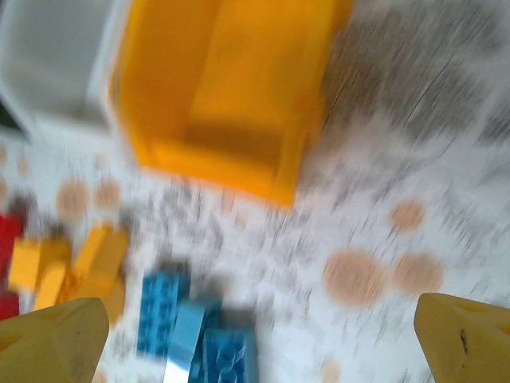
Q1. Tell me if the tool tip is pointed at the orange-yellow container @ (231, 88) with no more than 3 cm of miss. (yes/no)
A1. no

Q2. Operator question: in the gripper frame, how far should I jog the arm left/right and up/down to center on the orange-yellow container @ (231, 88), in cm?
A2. 2.0 to the left, then 4.1 up

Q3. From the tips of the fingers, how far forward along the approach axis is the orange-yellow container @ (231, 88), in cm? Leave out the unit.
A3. 19.1

